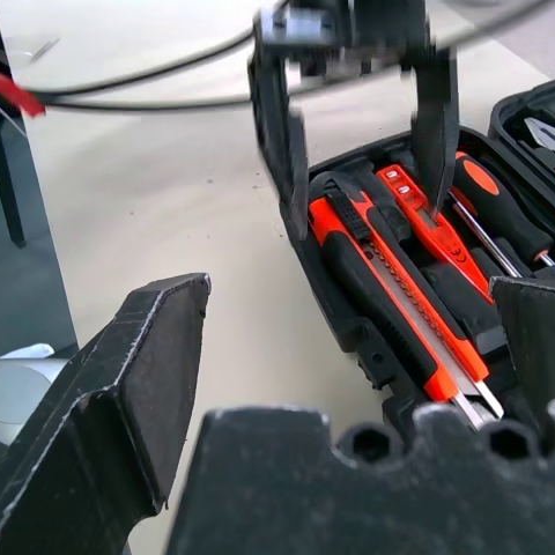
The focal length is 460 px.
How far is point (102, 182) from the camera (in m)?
0.304
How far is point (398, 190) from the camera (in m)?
0.267
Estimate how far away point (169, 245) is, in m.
0.273
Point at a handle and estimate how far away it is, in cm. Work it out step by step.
Position in the image: (496, 208)
Edges: (481, 221), (510, 194)
Span in the image = √((510 - 481)² + (221 - 194)²) = 40 px
Actual span ≈ 2.2 cm
Distance from the camera = focal length · actual span / span in the image = 460 · 2.2 / 40 = 25.3 cm
